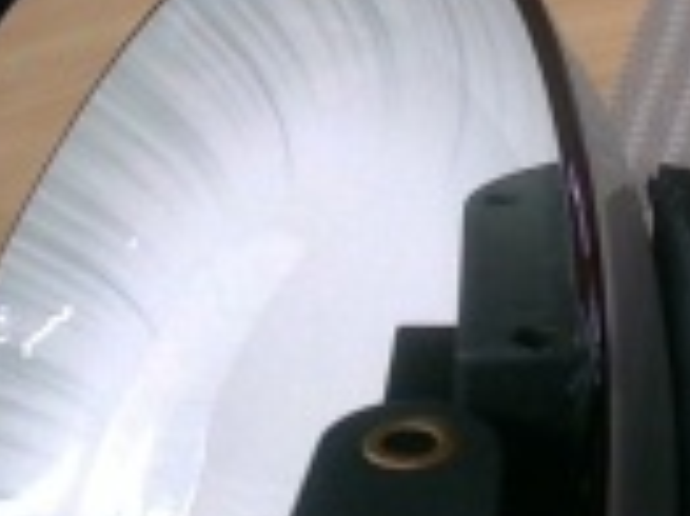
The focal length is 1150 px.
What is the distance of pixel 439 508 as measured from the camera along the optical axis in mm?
66

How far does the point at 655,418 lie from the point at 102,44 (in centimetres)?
51.6

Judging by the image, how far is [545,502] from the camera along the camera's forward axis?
7.7 centimetres

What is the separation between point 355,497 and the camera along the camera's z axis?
68 mm

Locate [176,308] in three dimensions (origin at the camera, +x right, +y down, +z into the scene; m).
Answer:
(-0.029, 0.009, 0.207)

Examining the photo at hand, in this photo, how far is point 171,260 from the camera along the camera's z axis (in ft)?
0.683

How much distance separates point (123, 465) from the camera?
0.663ft

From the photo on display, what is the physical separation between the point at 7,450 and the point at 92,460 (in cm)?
1.5

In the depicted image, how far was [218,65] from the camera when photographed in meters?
0.201

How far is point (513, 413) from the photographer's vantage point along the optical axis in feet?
0.251

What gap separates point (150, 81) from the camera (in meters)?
0.207

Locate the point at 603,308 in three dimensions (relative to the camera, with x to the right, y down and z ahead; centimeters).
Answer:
(1.9, 0.4, 8.4)

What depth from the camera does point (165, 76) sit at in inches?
8.10

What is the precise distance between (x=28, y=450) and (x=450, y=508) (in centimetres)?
15.4

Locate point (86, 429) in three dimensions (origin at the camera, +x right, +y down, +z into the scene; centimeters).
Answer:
(-4.4, 2.9, 20.7)
